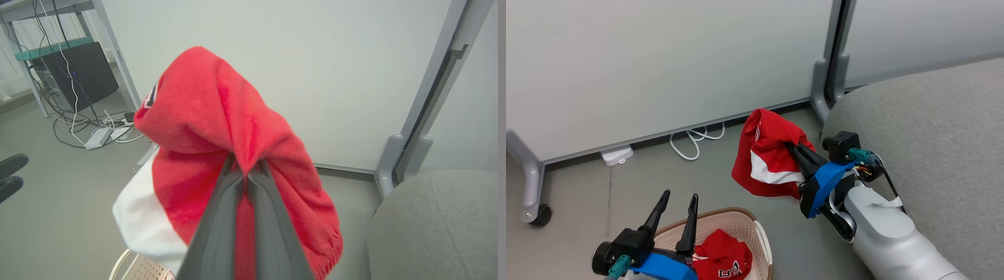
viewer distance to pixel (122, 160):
38 inches
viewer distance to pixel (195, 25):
22 inches
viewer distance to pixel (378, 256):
14 inches
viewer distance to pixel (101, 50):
64 inches
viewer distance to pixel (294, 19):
19 inches
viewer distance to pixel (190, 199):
4 inches
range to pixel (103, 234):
25 inches
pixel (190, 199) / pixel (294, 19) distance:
21 inches
